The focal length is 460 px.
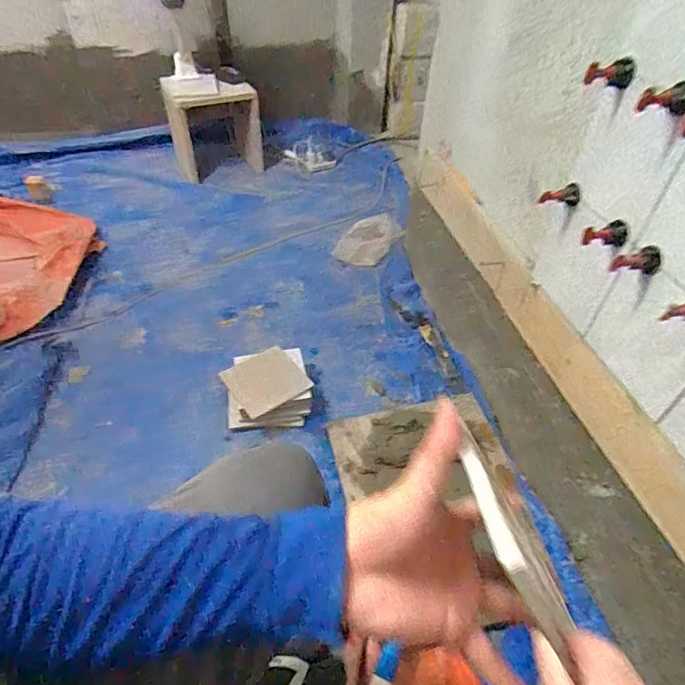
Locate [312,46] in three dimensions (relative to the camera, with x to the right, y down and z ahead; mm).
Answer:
(-137, -1343, 2107)

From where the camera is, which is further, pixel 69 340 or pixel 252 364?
pixel 69 340

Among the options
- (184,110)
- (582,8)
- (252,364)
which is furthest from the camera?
(184,110)

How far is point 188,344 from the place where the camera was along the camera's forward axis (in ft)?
3.983

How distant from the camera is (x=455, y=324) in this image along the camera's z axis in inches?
44.02

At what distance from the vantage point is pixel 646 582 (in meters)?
0.637

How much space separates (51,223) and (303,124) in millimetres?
1163

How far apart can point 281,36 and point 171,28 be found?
0.493 m

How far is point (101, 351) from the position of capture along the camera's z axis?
1.181 m

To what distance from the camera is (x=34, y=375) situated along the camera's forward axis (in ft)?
3.693

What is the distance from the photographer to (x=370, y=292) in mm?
1395

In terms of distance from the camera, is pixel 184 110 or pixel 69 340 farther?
pixel 184 110

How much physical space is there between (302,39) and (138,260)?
4.423ft

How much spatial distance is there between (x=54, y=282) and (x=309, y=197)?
970 millimetres

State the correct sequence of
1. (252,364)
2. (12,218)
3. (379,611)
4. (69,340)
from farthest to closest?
(12,218), (69,340), (252,364), (379,611)

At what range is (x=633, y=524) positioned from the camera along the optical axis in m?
0.649

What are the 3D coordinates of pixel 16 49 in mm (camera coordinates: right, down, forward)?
(-1330, -1196, 1896)

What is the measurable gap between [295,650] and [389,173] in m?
1.675

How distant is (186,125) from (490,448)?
1838mm

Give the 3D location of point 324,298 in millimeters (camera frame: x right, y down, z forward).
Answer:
(-52, -130, 1377)

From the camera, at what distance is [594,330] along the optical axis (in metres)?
0.641

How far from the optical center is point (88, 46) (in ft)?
6.276
